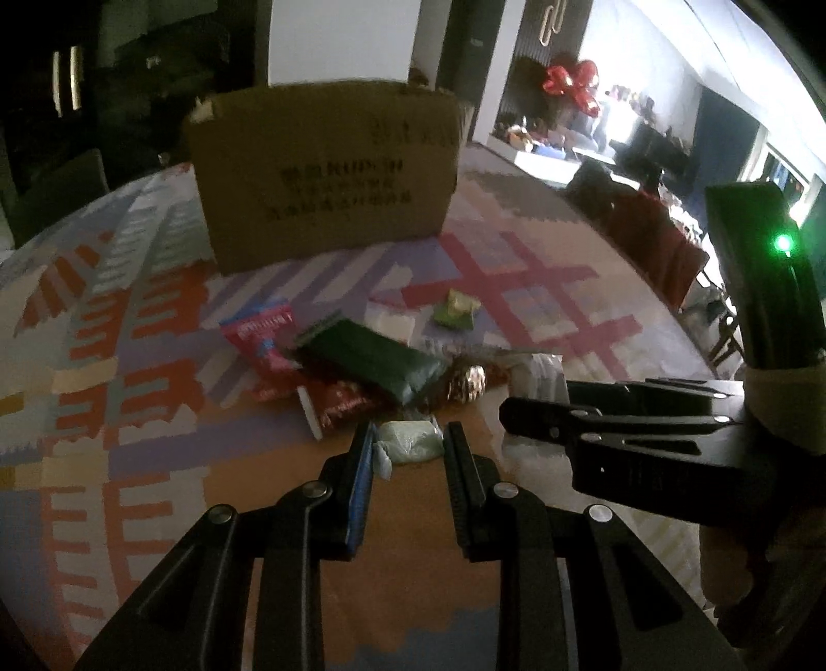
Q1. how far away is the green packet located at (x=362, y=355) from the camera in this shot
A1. 19.2 centimeters

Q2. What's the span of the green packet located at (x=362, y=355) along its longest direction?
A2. 8.7 centimeters

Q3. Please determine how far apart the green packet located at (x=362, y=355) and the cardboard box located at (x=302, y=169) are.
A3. 15.3 centimeters

